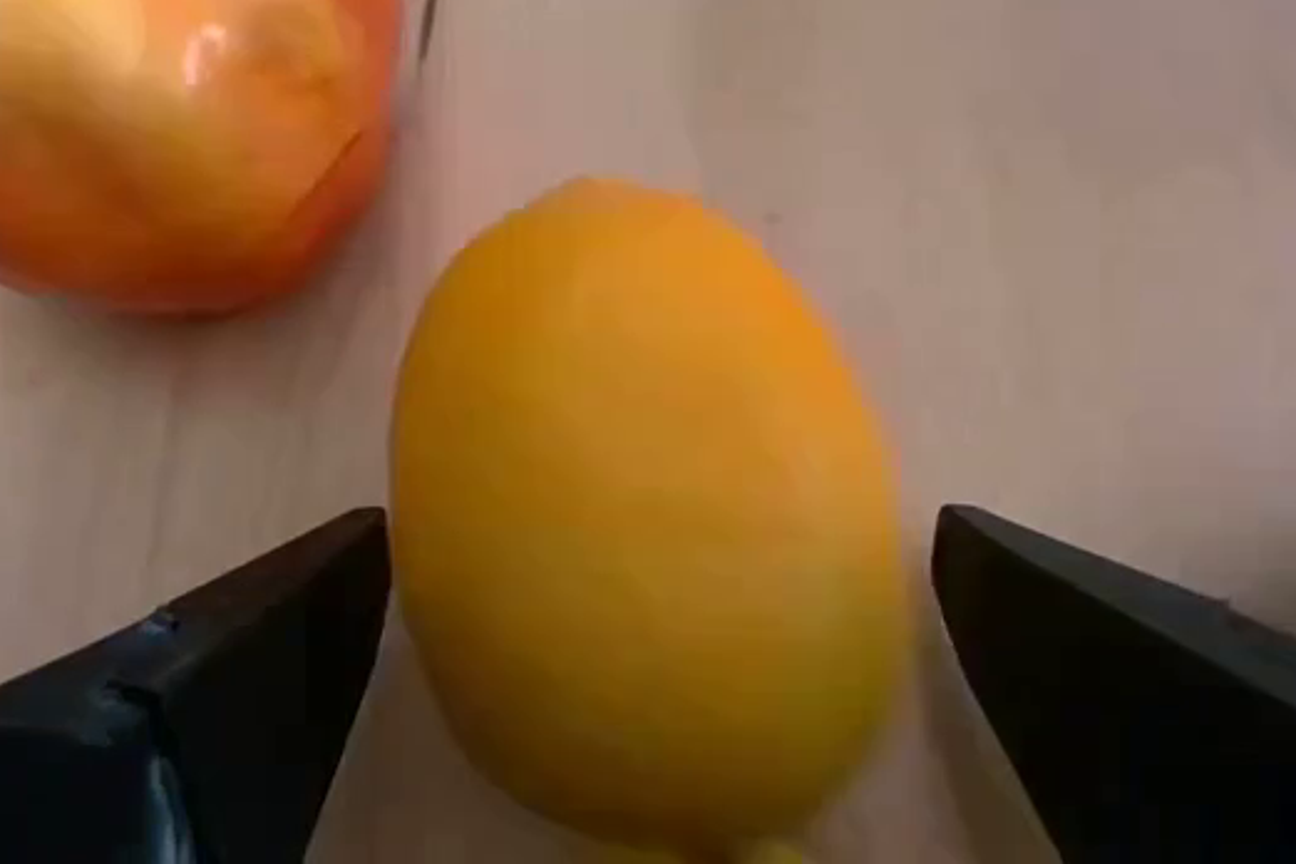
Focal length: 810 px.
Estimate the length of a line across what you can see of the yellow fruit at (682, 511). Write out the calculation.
Physical size ~ 5.5 cm
Edge pixels: (393, 548), (890, 485)
Apparent size = sqrt((890 - 393)**2 + (548 - 485)**2) = 501 px
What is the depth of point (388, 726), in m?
0.12
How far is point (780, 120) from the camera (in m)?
0.15
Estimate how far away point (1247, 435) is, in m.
0.12
